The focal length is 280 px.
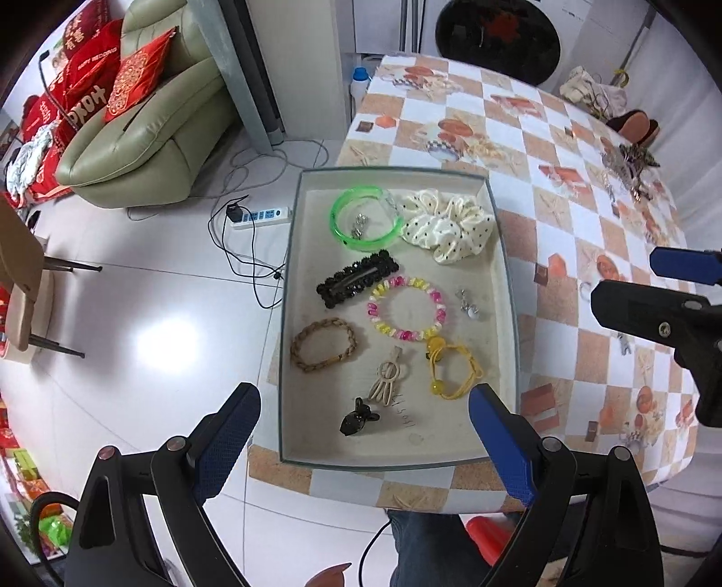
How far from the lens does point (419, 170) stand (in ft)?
0.895

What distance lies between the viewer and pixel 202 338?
84.0 cm

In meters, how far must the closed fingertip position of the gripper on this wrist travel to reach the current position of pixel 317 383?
0.128

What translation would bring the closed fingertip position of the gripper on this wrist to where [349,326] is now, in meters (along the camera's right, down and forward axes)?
(-0.013, -0.018, 0.124)

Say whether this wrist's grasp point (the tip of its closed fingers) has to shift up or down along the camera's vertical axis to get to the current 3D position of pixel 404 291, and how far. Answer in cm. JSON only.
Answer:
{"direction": "up", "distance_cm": 5.1}

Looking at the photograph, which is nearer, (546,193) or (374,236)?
(374,236)

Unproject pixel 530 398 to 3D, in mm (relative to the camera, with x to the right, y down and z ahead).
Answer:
(175, 95, 244)

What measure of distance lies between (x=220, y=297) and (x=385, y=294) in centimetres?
79.4

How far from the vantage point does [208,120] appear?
697 mm

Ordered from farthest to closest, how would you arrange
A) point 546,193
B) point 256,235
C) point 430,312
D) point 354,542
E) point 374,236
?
1. point 256,235
2. point 354,542
3. point 546,193
4. point 374,236
5. point 430,312

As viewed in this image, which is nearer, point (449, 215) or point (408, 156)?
point (449, 215)

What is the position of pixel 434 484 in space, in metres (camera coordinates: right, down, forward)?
(0.067, 0.169, 0.222)

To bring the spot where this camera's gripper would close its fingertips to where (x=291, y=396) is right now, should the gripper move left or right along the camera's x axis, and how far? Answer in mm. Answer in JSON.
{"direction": "left", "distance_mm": 65}

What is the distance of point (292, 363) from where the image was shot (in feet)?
0.819

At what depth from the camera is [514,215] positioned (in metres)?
0.295

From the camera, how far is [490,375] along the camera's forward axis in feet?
0.815

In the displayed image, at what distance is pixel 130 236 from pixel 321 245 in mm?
1296

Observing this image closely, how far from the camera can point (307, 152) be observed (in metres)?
1.004

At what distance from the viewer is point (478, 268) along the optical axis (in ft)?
0.902

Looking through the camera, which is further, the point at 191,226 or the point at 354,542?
the point at 191,226

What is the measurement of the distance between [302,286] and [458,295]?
0.512ft

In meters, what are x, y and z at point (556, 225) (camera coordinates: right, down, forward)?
(0.254, -0.109, 0.291)

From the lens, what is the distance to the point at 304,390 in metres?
0.245

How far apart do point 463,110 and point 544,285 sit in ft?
0.989

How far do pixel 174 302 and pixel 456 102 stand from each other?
1057 millimetres

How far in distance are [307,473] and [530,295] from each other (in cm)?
29.9

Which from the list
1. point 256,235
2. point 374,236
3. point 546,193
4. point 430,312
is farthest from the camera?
point 256,235
